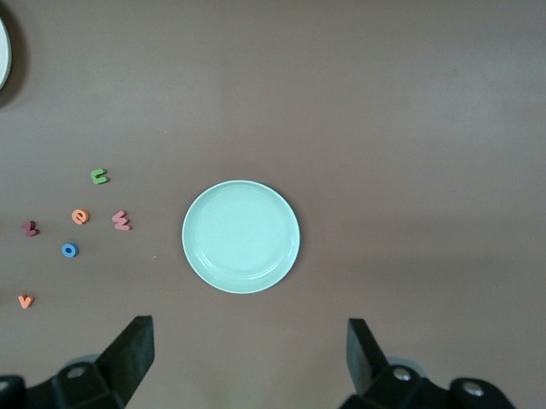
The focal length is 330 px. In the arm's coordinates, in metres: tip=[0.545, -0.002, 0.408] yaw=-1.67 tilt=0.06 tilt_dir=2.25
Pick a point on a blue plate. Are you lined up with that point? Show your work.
Blue plate: pixel (240, 227)
Going straight down, the gripper lands at: (276, 204)
Gap right in the picture ~ -0.063 m
Gap up in the picture ~ -0.042 m
Picture right, in the arm's axes = (cos(yaw), sin(yaw)) = (cos(-1.67), sin(-1.67)) = (-0.099, -0.995)
Picture up, in the arm's axes = (-sin(yaw), cos(yaw)) = (0.995, -0.099)
Move = gap right * picture right + gap up * picture up = -0.063 * (-0.099, -0.995) + (-0.042) * (0.995, -0.099) = (-0.036, 0.067) m
Goal = tip + move = (0.545, -0.002) + (-0.036, 0.067) = (0.509, 0.065) m
Length of the move = sqrt((-0.036)**2 + 0.067**2) = 0.076 m
Lined up (within 0.02 m)? 0.076 >= 0.02, so no
